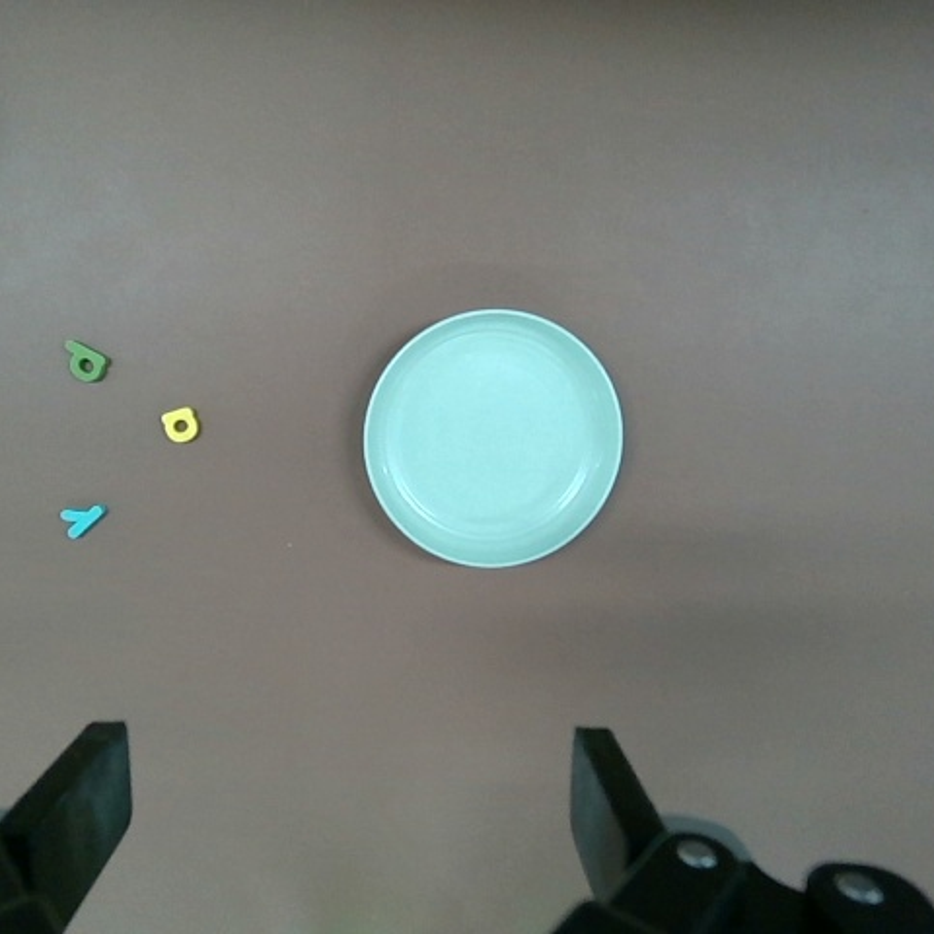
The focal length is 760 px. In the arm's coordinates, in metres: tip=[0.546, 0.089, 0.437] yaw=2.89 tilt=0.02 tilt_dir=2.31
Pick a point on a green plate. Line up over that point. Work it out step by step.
Green plate: at (493, 438)
Going straight down, the gripper lands at: (377, 478)
Offset right in the picture ≈ 0.091 m
Offset up in the picture ≈ 0.028 m
Picture right, in the arm's axes = (cos(yaw), sin(yaw)) = (cos(2.89), sin(2.89)) = (-0.969, 0.249)
Picture up, in the arm's axes = (-sin(yaw), cos(yaw)) = (-0.249, -0.969)
Move = offset right · picture right + offset up · picture up = 0.091 · (-0.969, 0.249) + 0.028 · (-0.249, -0.969) = (-0.095, -0.004) m
Goal = tip + move = (0.546, 0.089) + (-0.095, -0.004) = (0.451, 0.085) m
Distance to move = √((-0.095)² + (-0.004)²) = 0.095 m
Lined up already (within 0.02 m)? 0.095 ≥ 0.02, so no
